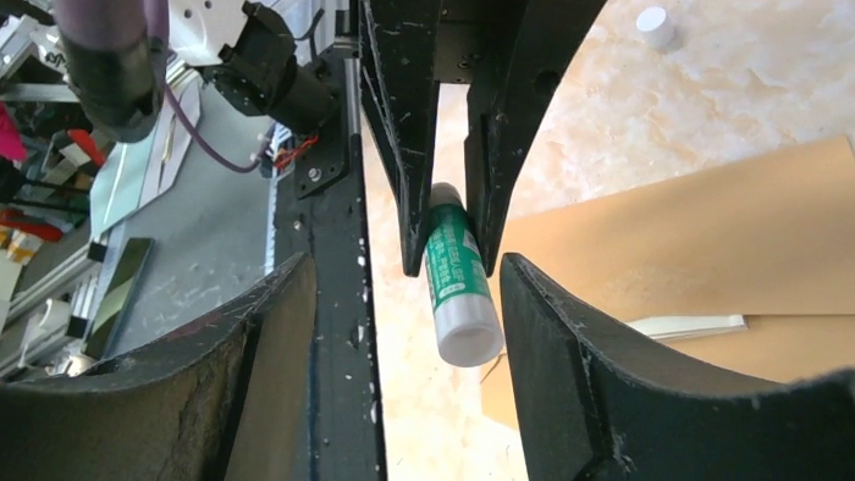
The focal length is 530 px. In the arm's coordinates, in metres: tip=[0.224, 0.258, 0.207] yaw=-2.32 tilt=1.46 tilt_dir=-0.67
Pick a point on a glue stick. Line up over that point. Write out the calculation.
Glue stick: pixel (470, 339)
Going straight down, the gripper lands at: (447, 286)
Gap right in the image ≈ 0.006 m
Gap up in the image ≈ -0.016 m
Image right, in the arm's axes = (cos(yaw), sin(yaw)) = (cos(-2.32), sin(-2.32)) = (-0.681, -0.732)
Image up, in the arm's axes = (-sin(yaw), cos(yaw)) = (0.732, -0.681)
Move = gap right × image right + gap up × image up = 0.006 × (-0.681, -0.732) + (-0.016) × (0.732, -0.681) = (-0.016, 0.007) m
Goal = tip + move = (0.224, 0.258) + (-0.016, 0.007) = (0.208, 0.265) m
Length of the move = √((-0.016)² + 0.007²) = 0.017 m
Lined up to begin with (within 0.02 m)? 0.017 < 0.02, so yes
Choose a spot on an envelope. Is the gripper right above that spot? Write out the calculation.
Envelope: pixel (751, 239)
Going straight down, the gripper lands at: (447, 286)
Gap right in the image ≈ 0.082 m
Gap up in the image ≈ 0.064 m
Image right, in the arm's axes = (cos(yaw), sin(yaw)) = (cos(-2.32), sin(-2.32)) = (-0.681, -0.732)
Image up, in the arm's axes = (-sin(yaw), cos(yaw)) = (0.732, -0.681)
Move = gap right × image right + gap up × image up = 0.082 × (-0.681, -0.732) + 0.064 × (0.732, -0.681) = (-0.009, -0.104) m
Goal = tip + move = (0.224, 0.258) + (-0.009, -0.104) = (0.215, 0.154) m
Length of the move = √((-0.009)² + (-0.104)²) = 0.104 m
Lined up (within 0.02 m)? 0.104 ≥ 0.02, so no
